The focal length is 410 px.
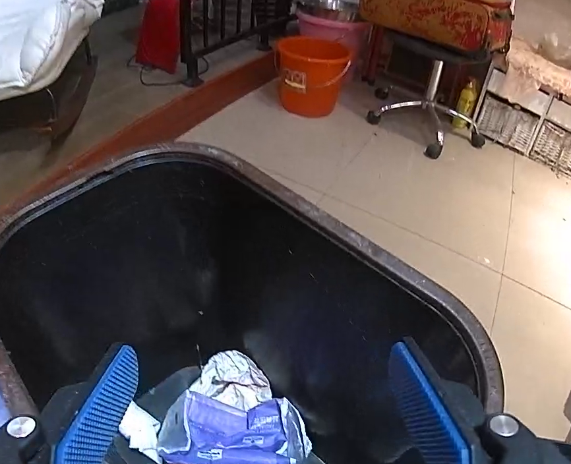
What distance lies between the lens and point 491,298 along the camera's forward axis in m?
0.975

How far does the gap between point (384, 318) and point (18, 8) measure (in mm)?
1664

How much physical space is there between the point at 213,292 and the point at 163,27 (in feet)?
4.452

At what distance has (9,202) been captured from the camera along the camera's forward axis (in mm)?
865

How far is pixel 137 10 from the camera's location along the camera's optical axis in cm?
219.5

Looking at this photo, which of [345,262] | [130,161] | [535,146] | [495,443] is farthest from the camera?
[535,146]

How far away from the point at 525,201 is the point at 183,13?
136.5 cm

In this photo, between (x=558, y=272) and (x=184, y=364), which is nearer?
(x=184, y=364)

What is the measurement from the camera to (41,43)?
764 mm

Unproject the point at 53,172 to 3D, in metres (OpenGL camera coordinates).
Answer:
(-0.625, 0.165, -0.962)

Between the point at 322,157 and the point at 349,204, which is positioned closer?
the point at 349,204

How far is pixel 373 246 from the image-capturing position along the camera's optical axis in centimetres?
23.4

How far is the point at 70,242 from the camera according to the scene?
0.852 feet

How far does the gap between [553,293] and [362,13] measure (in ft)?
3.694

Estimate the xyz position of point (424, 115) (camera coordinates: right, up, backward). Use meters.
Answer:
(0.616, 0.513, -1.669)

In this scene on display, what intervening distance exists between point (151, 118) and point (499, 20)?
120.7 cm

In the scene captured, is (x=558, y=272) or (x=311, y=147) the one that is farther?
(x=311, y=147)

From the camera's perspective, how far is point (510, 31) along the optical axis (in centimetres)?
118.6

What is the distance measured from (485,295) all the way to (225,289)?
865 mm

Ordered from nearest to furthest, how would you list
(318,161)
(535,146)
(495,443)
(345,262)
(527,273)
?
(495,443)
(345,262)
(527,273)
(318,161)
(535,146)

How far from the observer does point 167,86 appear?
1.366 m

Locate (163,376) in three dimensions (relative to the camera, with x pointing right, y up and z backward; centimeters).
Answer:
(-13.9, -16.5, -42.8)

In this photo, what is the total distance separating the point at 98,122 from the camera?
3.809ft
